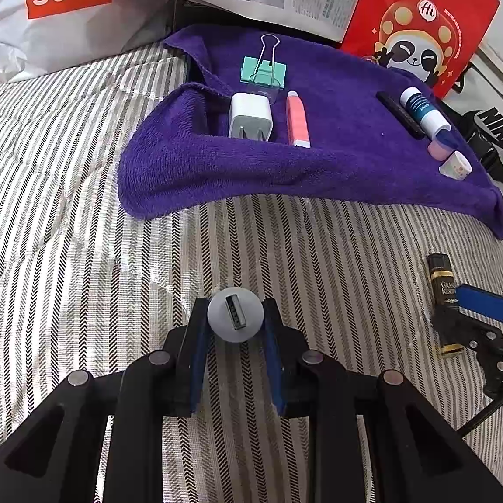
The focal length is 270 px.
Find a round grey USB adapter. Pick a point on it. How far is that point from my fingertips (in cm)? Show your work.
Where the fingertips would meet: pixel (233, 307), depth ≈ 13.1 cm
Round grey USB adapter: pixel (235, 313), depth ≈ 10.3 cm
Forward = object depth - fingertip depth = 10.3 - 13.1 = -2.8 cm
Right of the fingertips ≈ 0.1 cm
Down from the fingertips ≈ -0.5 cm
Distance = √(forward² + right² + down²) = √((-2.8)² + 0.1² + (-0.5)²) = 2.8 cm
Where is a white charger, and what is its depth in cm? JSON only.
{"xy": [251, 116], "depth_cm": 15.8}
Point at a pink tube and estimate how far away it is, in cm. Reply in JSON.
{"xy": [298, 119], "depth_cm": 18.2}
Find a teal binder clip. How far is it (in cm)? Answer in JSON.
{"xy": [264, 70], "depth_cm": 21.6}
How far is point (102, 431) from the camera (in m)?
0.059
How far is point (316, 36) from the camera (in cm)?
24.9
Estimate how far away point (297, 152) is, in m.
0.138
